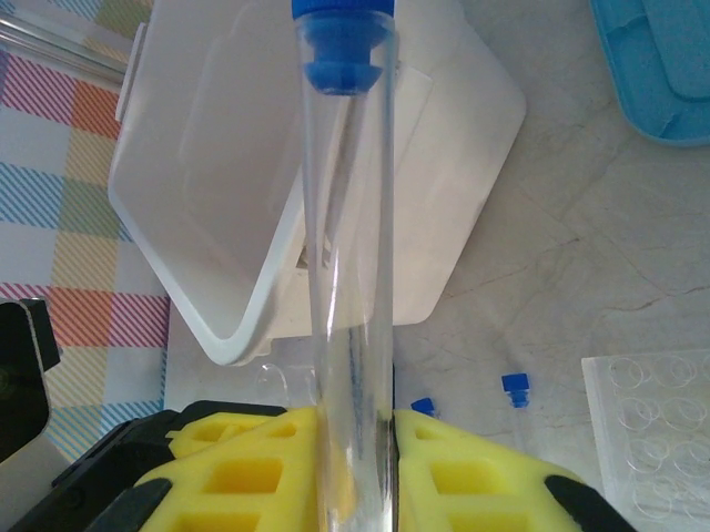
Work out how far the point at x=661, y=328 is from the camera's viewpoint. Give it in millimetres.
230 millimetres
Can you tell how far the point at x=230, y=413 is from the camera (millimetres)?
149 millimetres
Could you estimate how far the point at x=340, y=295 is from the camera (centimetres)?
7.1 centimetres
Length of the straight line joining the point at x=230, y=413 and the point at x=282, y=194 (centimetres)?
37.8 centimetres
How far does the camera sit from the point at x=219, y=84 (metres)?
0.439 metres
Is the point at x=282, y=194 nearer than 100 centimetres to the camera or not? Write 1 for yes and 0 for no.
1
